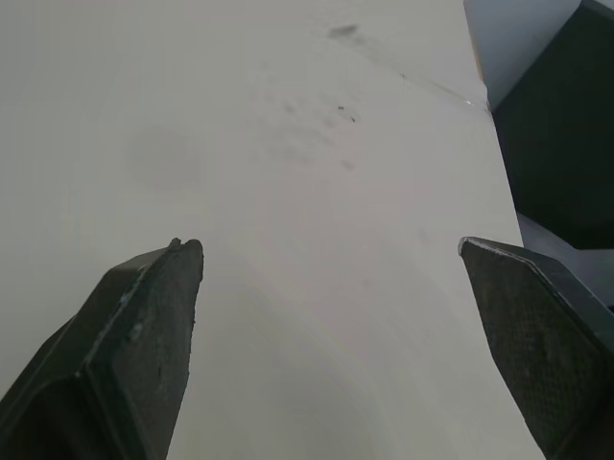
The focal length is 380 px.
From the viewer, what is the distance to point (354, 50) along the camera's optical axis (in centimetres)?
33.4

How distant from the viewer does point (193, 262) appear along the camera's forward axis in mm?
95

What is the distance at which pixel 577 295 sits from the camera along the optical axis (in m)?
0.063

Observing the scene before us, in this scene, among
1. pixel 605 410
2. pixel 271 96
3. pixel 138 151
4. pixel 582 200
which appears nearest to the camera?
pixel 605 410

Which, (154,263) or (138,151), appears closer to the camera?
(154,263)

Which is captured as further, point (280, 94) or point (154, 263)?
point (280, 94)

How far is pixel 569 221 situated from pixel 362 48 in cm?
75.3

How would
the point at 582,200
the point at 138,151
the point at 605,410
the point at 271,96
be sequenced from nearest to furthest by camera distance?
the point at 605,410
the point at 138,151
the point at 271,96
the point at 582,200

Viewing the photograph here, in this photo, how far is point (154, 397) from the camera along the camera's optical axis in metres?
0.066

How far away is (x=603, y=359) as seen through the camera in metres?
0.054

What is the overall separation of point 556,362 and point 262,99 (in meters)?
0.211

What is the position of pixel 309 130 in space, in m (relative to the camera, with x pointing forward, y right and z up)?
(0.232, 0.002, 0.062)

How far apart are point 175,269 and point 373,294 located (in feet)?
0.305

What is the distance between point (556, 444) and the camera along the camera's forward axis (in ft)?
0.207

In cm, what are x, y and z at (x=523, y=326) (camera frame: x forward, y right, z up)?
(7.2, 4.2, -1.9)

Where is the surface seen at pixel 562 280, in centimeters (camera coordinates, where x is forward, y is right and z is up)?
(6.6, 4.6, -0.9)

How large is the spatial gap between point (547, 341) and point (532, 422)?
0.055 feet

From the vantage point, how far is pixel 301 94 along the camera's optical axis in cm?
25.3

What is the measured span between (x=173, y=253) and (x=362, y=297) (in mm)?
89

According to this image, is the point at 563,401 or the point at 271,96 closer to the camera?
the point at 563,401

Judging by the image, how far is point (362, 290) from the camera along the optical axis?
15.4 centimetres

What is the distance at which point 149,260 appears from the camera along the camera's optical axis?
7.5 cm
